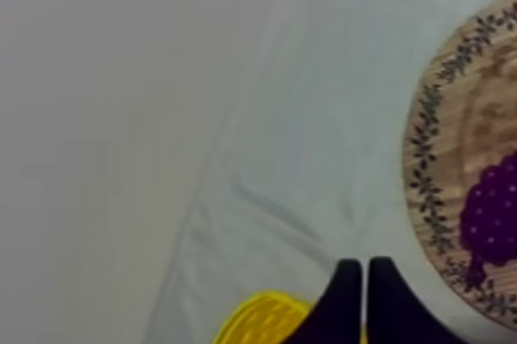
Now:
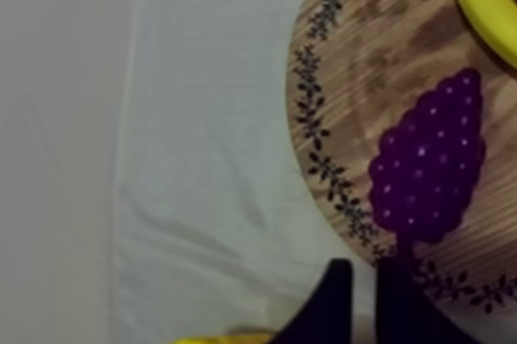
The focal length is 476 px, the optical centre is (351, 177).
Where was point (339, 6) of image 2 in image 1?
[469, 60]
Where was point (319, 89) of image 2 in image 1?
[436, 121]
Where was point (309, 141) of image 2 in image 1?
[416, 160]
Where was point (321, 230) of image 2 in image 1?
[404, 235]
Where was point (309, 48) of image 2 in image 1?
[436, 86]
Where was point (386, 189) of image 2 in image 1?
[478, 211]
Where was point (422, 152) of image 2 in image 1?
[513, 189]
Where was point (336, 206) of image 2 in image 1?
[425, 218]
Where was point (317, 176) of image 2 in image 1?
[416, 190]
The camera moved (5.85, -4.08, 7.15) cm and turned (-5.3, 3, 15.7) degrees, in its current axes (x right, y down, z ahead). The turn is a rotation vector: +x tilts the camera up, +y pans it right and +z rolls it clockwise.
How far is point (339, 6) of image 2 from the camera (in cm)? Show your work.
In image 1: (469, 60)
Lens distortion: too large to triangulate
Depth ≈ 35.2 cm
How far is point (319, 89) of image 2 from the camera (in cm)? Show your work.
In image 1: (436, 121)
Lens distortion: small
With the camera's turn undone = (436, 121) rotated by (5.3, -3, -15.7) degrees = (388, 59)
Shift in x = 388 − 319 = 69 px
Pixels from centre = 388 − 351 = 37 px
Depth = (focal length × move right − pixels from centre × move ahead) ÷ shift = (476 × 5.85 − 37 × 7.15) ÷ 69 = (2784.6 − 264.55) ÷ 69 = 2520.05 ÷ 69 = 36.5 cm
